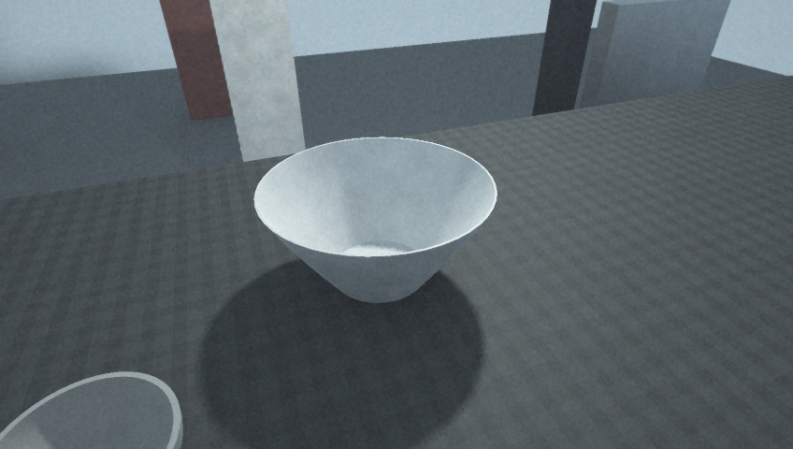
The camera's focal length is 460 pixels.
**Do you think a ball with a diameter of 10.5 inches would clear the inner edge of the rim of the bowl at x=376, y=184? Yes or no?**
No

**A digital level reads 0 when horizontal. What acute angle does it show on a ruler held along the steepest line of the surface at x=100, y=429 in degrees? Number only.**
51

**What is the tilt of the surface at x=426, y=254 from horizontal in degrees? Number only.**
64

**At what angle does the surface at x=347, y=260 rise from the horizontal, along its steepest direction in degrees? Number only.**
65

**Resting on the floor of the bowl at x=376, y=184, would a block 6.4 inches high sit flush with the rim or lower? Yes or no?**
No

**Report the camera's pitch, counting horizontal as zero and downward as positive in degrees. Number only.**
34

